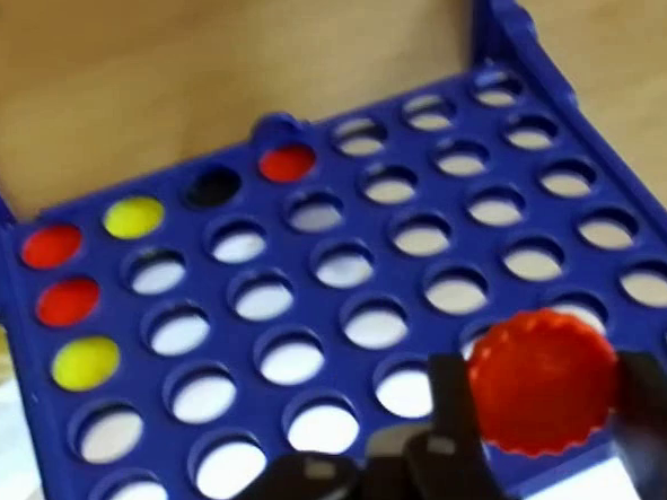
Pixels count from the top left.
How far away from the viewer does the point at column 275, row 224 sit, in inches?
13.6 in.
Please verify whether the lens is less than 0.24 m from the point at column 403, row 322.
No.
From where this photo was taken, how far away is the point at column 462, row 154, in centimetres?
36.5 cm.
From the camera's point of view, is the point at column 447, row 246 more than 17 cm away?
Yes.
